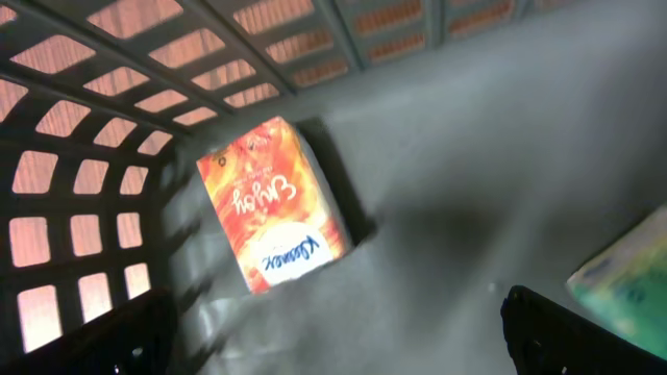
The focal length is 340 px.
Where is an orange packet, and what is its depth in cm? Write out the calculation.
Pixel: (281, 225)
Opposite edges: (239, 139), (303, 273)
Apparent size = sqrt((303 - 239)^2 + (273 - 139)^2) = 148 px
True size: about 7.0 cm
Depth = focal length * true size / apparent size = 340 * 7.0 / 148 = 16.1 cm
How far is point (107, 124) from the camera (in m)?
0.153
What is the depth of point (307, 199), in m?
0.154
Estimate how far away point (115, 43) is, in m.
0.110
